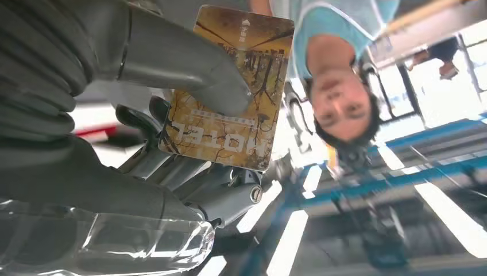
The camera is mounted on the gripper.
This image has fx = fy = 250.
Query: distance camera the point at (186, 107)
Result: Roughly 4.9 inches.
